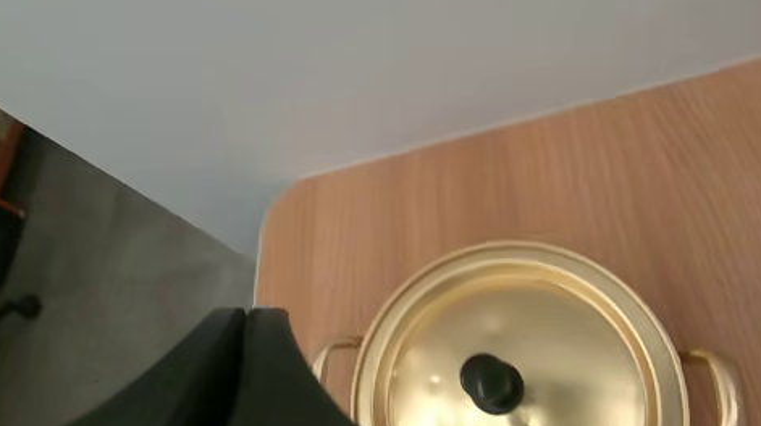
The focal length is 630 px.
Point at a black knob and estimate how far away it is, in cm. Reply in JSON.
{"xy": [490, 381], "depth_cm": 30.1}
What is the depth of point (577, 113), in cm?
45.9
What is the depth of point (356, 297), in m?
0.48
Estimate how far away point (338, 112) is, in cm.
49.0
